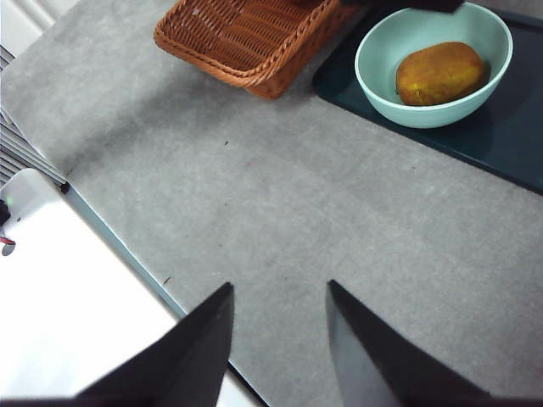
Say how far the tool tip is from the basket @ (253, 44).
about 409 millimetres

Say how far the tool tip is from the mint-green bowl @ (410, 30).
about 324 millimetres

